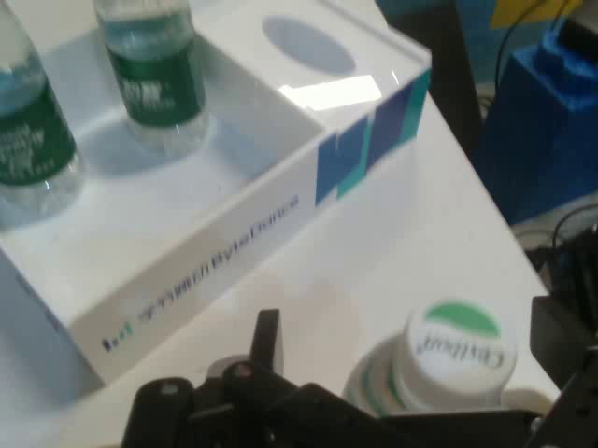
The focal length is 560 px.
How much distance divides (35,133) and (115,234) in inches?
3.41

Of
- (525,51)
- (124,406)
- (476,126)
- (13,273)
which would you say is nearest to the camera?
(124,406)

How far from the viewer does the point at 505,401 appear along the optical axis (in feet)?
1.114

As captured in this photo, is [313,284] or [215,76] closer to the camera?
[313,284]

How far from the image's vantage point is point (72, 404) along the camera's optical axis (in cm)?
33.4

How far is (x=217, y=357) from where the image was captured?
0.352 meters

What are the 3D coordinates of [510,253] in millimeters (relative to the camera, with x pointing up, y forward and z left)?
(-22, 405, -150)

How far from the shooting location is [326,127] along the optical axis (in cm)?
36.8

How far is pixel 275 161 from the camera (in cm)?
44.7

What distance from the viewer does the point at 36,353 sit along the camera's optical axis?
0.352m

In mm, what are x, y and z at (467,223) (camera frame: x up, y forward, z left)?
(0, 420, -124)

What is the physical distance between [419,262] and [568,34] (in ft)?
2.253

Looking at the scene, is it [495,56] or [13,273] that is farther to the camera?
[495,56]

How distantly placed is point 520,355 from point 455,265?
0.237 feet

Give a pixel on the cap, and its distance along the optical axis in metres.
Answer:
[454, 351], 0.163 metres

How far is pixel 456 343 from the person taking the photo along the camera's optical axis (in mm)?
165

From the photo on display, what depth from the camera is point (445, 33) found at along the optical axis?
112.6 centimetres

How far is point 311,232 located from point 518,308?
0.149m
